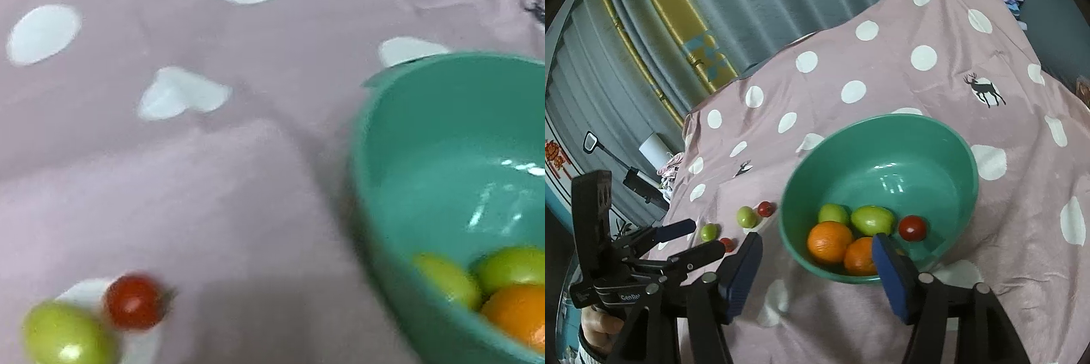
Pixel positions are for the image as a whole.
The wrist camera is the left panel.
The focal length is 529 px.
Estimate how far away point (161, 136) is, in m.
0.30
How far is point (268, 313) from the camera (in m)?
0.24
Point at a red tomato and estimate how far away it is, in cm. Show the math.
Pixel: (134, 301)
Endpoints: (135, 273), (135, 332)
Size in the image = 332 - 273 = 59 px
True size ≈ 2.8 cm
Distance = focal length * true size / size in the image = 529 * 2.8 / 59 = 25.1 cm
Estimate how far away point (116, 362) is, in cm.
23.2
